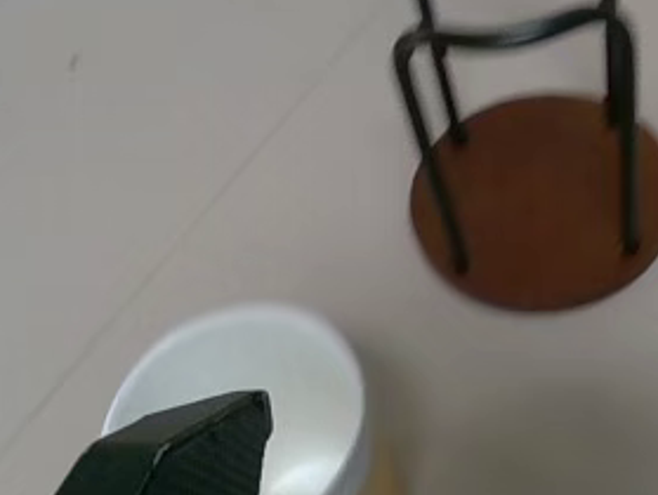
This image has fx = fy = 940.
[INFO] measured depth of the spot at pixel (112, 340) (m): 0.40
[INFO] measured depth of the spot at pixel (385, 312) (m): 0.36
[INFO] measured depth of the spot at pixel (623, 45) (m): 0.32
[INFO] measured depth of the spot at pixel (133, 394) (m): 0.27
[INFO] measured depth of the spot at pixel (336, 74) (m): 0.44
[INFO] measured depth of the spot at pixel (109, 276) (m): 0.42
